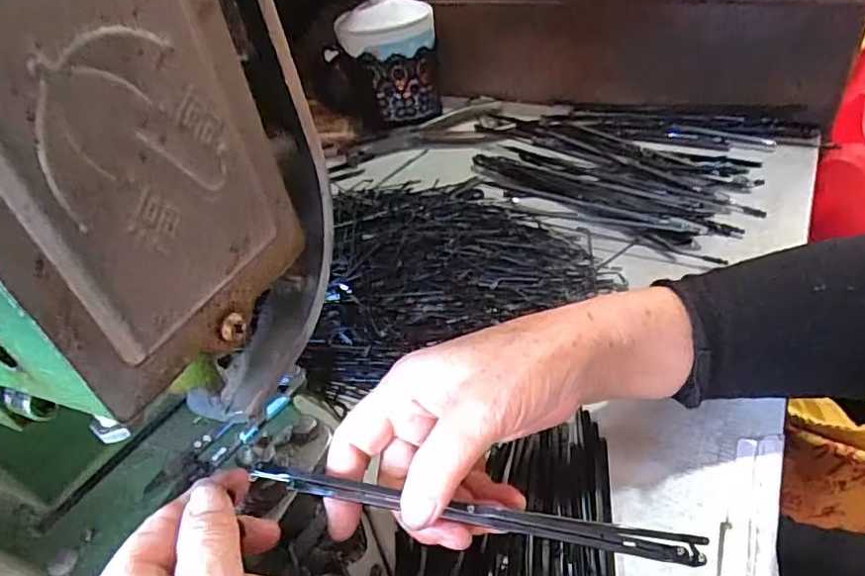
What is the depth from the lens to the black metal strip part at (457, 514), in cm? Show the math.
Edge pixels: (250, 477), (704, 555)
Real span parallel to the image plane ≈ 19.0 cm
Span in the image = √((704 - 250)² + (555 - 477)²) = 461 px
Focal length ≈ 590 px
Depth = focal length × real span / span in the image = 590 × 19.0 / 461 = 24.3 cm
